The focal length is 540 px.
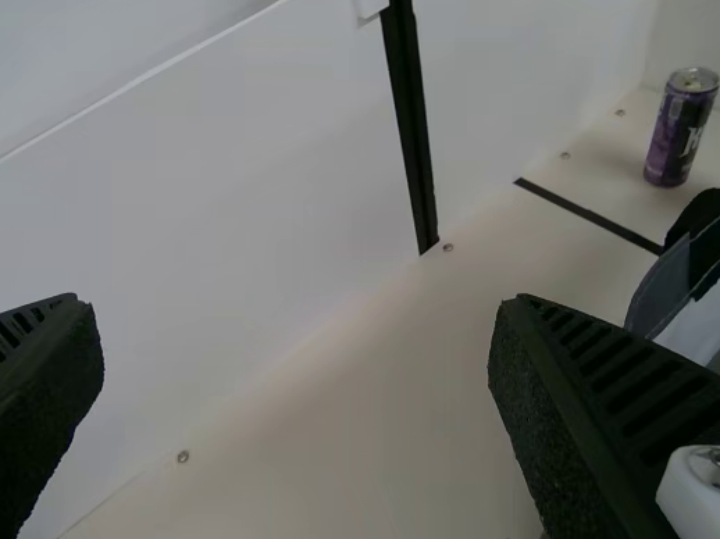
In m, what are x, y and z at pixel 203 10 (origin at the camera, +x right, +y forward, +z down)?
(-0.130, 0.441, -0.216)

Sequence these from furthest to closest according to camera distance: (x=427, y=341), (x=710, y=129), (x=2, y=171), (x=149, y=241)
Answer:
1. (x=710, y=129)
2. (x=427, y=341)
3. (x=149, y=241)
4. (x=2, y=171)

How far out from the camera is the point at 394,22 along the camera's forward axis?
21.43 inches

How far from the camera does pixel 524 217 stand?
2.617 ft

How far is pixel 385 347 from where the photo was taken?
0.696 m

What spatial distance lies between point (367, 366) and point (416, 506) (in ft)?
0.585

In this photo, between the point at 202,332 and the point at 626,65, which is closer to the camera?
the point at 202,332

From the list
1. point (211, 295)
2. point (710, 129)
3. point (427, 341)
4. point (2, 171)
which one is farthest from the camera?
point (710, 129)

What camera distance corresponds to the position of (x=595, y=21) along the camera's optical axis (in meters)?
0.768

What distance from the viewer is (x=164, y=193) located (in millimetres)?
479

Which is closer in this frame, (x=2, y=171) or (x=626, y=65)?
(x=2, y=171)

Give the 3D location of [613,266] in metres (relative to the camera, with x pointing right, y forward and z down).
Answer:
(0.327, 0.714, -0.005)

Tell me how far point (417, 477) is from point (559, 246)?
36.8 cm

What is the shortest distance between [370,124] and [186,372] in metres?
0.349

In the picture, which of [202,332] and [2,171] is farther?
[202,332]

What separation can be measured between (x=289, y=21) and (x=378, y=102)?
146 millimetres

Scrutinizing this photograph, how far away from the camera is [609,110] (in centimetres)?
91.8

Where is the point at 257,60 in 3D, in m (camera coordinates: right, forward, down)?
(-0.090, 0.469, -0.184)

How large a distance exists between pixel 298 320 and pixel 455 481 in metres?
0.264

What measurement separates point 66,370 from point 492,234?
28.98 inches

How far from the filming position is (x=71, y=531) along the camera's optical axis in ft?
2.001

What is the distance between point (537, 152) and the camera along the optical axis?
844 millimetres

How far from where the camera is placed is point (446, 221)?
0.787 m
